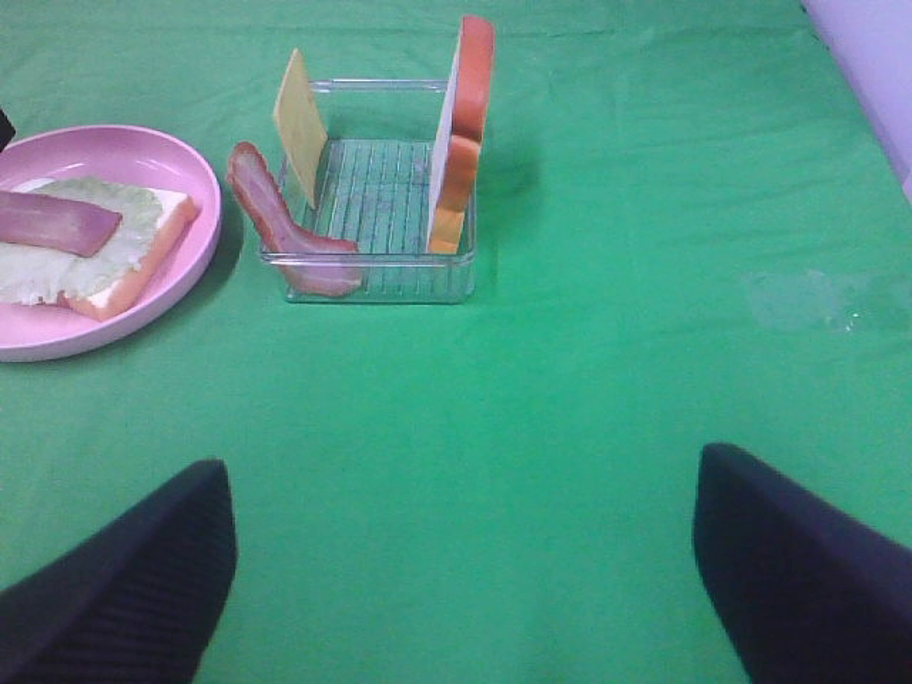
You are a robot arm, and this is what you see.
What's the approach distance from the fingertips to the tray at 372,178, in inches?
17.5 in
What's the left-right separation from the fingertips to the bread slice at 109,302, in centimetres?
20.5 cm to the left
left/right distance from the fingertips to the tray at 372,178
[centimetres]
5.4 cm to the left
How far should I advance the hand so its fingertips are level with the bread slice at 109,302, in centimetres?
31.6 cm
